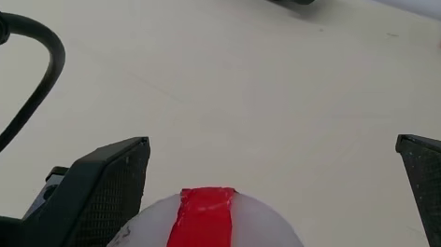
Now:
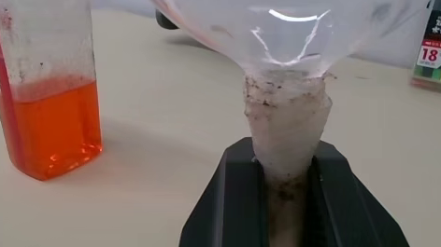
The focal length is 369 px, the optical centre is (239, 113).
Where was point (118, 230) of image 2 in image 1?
[164, 184]
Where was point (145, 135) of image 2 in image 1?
[186, 97]
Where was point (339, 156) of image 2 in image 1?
on the gripper
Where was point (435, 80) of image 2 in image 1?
out of view
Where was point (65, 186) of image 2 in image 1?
hidden
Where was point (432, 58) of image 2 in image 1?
out of view
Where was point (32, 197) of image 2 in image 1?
hidden
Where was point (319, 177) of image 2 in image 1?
on the gripper
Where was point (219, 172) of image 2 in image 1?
on the gripper
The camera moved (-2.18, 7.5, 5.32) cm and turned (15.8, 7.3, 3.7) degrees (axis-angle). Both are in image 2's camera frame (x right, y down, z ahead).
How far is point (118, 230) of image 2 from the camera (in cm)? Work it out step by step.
Same point in image 1: (164, 184)
Lens distortion: small
With the camera's turn undone = (164, 184) rotated by (-15.8, -7.3, -3.7) degrees = (112, 311)
Disparity in y = 311 - 230 = 81 px
Pixels from centre = 311 - 113 = 198 px
Depth = (focal length × move down - pixels from centre × move ahead) / disparity = (369 × 7.5 - 198 × 5.32) / 81 = (2767.5 - 1053.36) / 81 = 1714.14 / 81 = 21.2 cm
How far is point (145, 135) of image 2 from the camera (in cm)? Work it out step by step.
Same point in image 1: (186, 97)
Lens distortion: small
With the camera's turn undone = (186, 97) rotated by (-15.8, -7.3, -3.7) degrees = (137, 207)
Disparity in y = 207 - 135 = 72 px
Pixels from centre = 207 - 113 = 94 px
Depth = (focal length × move down - pixels from centre × move ahead) / disparity = (369 × 7.5 - 94 × 5.32) / 72 = (2767.5 - 500.08) / 72 = 2267.42 / 72 = 31.5 cm
